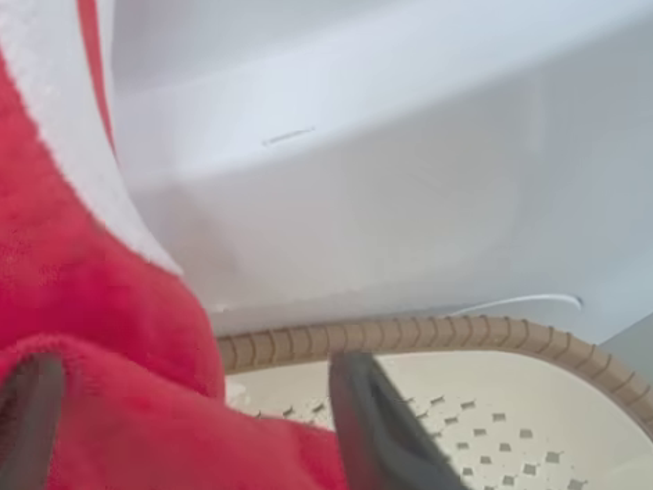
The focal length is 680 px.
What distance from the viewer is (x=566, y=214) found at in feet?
0.780

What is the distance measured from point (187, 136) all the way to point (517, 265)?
16.2cm

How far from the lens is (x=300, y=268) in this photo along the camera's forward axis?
211mm

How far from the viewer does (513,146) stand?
186mm

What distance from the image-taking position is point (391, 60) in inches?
5.66

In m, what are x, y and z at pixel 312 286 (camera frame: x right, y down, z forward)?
(-0.005, 0.015, 0.227)

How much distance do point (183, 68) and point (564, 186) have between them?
0.418 ft

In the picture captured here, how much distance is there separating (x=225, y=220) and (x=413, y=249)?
0.246ft

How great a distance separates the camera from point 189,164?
14.6 centimetres

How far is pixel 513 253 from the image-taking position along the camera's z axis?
25.5 centimetres

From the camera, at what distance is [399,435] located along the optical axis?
0.086m

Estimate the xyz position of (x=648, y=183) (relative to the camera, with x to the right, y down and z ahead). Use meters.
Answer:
(0.100, -0.018, 0.236)

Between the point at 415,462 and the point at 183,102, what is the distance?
9.0 cm

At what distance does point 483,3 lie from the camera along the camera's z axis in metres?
0.141

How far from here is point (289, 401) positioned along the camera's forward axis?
0.262 metres

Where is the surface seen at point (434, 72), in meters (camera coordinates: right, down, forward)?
(0.021, -0.034, 0.147)

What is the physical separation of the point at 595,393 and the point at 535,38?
0.391 ft
